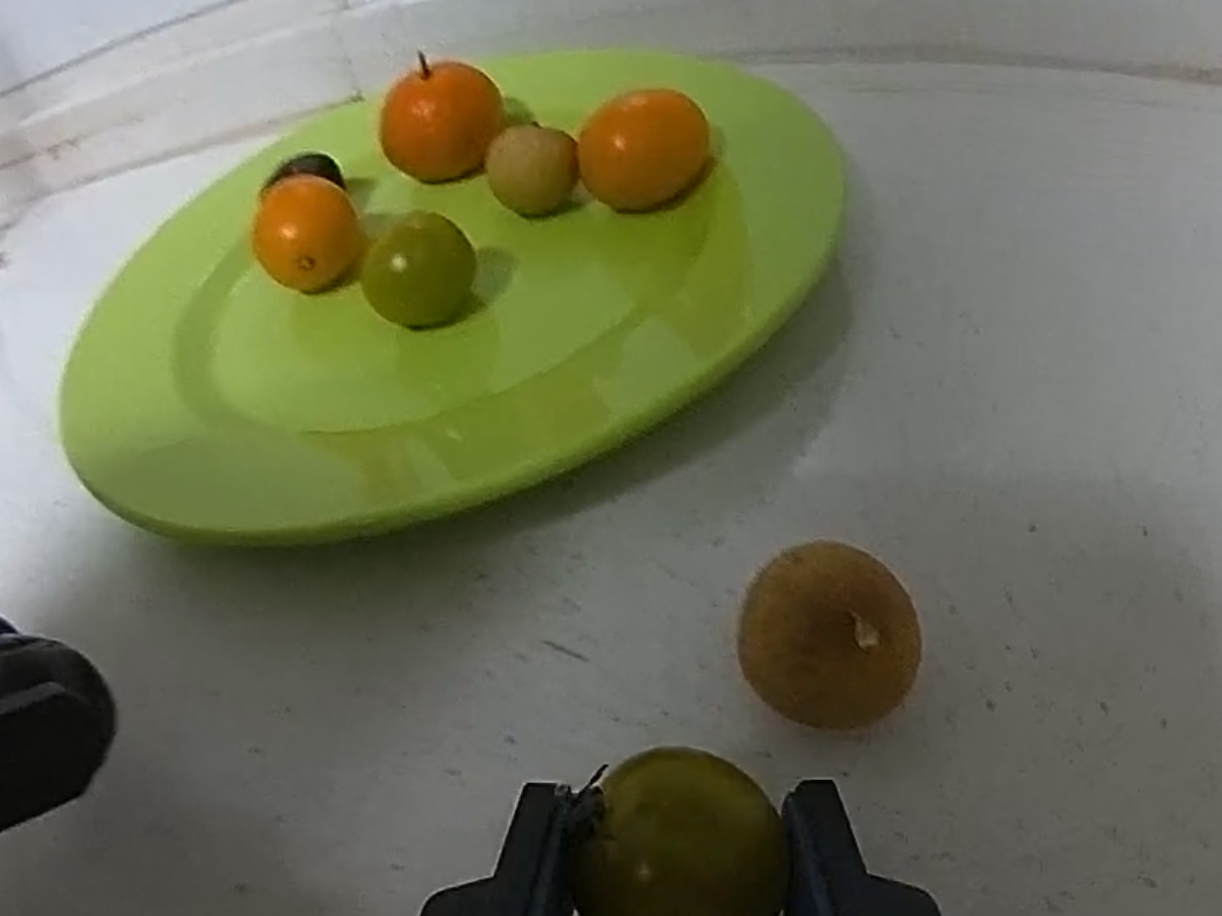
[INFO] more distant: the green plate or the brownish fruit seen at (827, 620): the green plate
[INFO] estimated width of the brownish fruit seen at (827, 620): 3 cm
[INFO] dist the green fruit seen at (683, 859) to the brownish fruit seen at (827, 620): 4 cm
